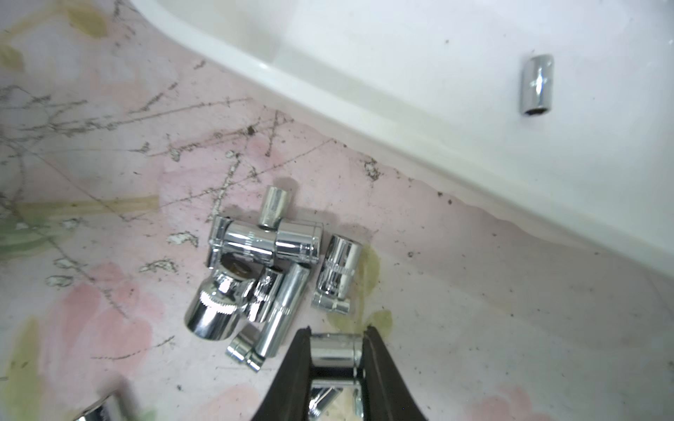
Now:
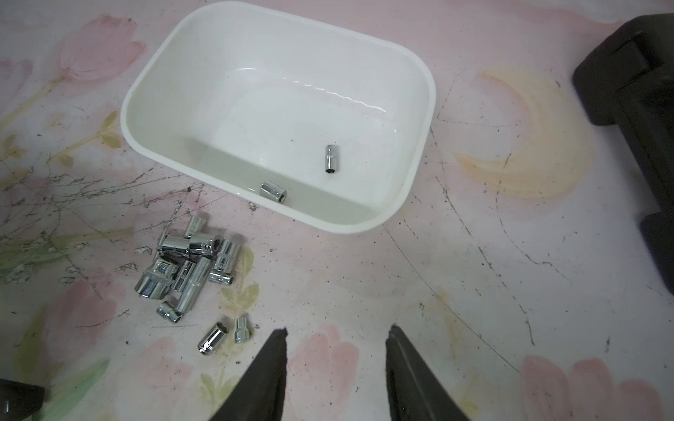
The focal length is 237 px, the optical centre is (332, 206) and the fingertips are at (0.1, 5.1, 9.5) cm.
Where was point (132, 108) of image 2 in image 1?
out of view
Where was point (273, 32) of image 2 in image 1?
out of view
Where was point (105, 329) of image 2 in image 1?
[140, 365]
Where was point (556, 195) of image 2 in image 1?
out of view
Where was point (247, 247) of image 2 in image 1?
[367, 246]
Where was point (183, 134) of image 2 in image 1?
[242, 8]
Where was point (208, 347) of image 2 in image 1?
[314, 410]
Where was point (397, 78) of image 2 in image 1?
out of view
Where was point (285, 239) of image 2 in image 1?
[436, 237]
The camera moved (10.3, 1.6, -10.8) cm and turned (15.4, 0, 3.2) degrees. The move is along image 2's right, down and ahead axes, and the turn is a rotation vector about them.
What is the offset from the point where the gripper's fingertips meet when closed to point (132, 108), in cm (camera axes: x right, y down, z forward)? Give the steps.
In image 1: out of view, so can't triangulate
Estimated depth ~ 19.8 cm
Right of the camera ~ -16.9 cm
Down from the camera ~ -7.7 cm
From the fingertips = (right, down, depth) - fingertips = (-16.9, -7.7, 19.8) - (0.1, 5.1, 9.5) = (-17.0, -12.8, 10.3) cm
Between the fingers? no
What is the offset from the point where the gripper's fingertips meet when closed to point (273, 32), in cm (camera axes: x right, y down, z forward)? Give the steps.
In image 1: out of view, so can't triangulate
Estimated depth ~ 23.5 cm
Right of the camera ~ -5.9 cm
Down from the camera ~ -16.2 cm
From the fingertips = (right, down, depth) - fingertips = (-5.9, -16.2, 23.5) - (0.1, 5.1, 9.5) = (-6.0, -21.3, 14.0) cm
Between the fingers? no
